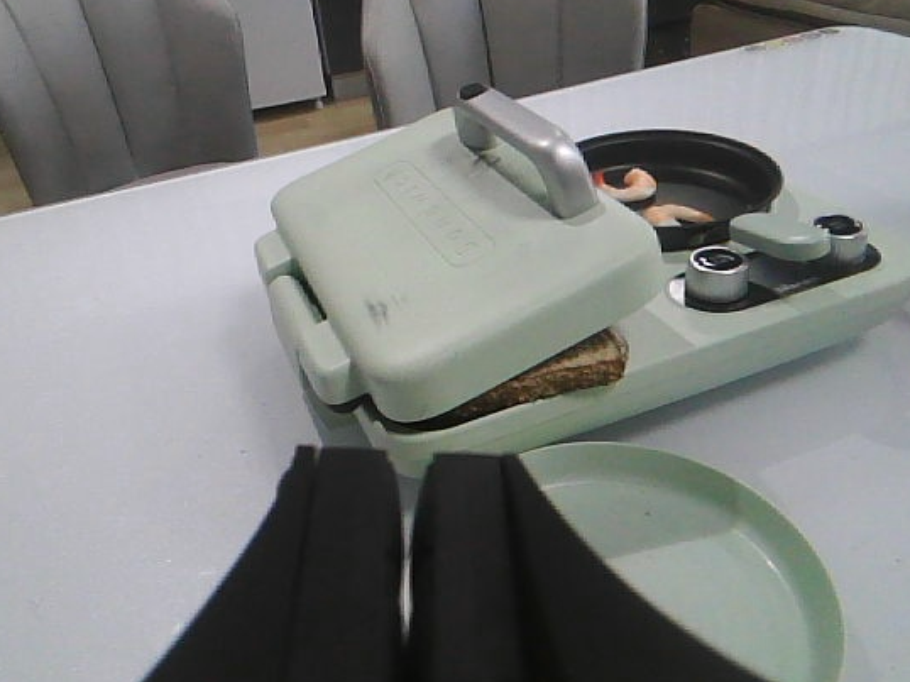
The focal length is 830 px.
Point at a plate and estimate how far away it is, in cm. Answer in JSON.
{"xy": [679, 528], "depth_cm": 40.5}
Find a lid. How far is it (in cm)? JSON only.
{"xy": [427, 275], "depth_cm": 43.6}
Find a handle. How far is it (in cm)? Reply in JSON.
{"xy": [487, 114], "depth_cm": 47.8}
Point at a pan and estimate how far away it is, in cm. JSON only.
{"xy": [716, 175], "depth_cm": 61.5}
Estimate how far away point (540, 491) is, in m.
0.102
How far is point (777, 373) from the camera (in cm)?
50.4
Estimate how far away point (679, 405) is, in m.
0.488
